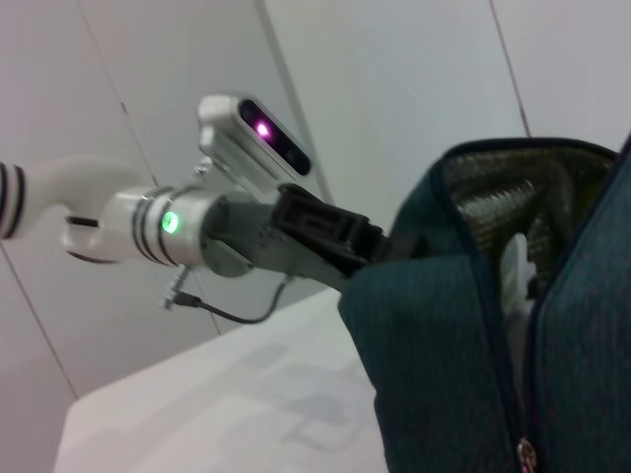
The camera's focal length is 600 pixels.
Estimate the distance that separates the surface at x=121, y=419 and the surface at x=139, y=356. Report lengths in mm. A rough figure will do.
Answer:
about 1014 mm
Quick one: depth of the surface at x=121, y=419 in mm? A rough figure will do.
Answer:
about 607 mm
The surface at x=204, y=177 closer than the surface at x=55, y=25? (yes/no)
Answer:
yes
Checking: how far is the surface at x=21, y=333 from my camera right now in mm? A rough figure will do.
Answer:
about 1490 mm
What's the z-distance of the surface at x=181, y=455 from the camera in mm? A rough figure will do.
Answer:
about 496 mm
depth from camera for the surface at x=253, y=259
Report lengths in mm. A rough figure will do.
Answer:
about 390 mm
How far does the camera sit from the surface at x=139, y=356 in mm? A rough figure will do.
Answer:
about 1575 mm
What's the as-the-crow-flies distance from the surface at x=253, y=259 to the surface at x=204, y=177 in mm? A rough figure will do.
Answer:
about 84 mm
